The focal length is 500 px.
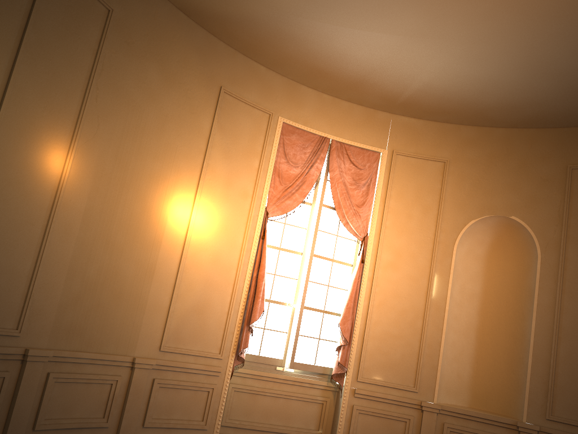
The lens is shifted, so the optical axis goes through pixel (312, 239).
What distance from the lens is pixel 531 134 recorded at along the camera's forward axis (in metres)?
6.02

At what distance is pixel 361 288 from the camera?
5.88 metres

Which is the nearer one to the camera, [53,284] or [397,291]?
[53,284]

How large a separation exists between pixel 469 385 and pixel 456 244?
1.69m

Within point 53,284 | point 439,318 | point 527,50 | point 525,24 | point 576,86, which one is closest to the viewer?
point 53,284

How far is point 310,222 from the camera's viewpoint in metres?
6.05

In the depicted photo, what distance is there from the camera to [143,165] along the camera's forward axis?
4.70m

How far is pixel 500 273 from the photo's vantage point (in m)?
6.18

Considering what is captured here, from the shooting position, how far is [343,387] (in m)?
5.80

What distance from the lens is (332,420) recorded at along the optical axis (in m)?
5.85

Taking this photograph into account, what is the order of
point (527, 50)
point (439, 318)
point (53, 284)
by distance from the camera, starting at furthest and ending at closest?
point (439, 318)
point (527, 50)
point (53, 284)

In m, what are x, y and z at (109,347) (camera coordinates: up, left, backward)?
(-0.96, 1.81, -4.47)

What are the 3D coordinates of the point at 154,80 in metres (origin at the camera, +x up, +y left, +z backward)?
(1.52, 1.50, -4.77)

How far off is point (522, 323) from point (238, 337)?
326 cm

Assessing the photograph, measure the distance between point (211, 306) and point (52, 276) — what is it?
165 cm

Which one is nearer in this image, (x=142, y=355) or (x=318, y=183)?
(x=142, y=355)

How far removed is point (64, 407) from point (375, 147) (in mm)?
4320

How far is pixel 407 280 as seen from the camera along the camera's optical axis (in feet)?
19.5

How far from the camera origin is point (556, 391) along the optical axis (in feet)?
17.2

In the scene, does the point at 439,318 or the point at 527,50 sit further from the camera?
the point at 439,318

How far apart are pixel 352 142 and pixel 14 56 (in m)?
3.69

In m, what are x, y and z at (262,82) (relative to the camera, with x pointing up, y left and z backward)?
(1.80, 0.56, -5.72)

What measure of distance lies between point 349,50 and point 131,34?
2.11m
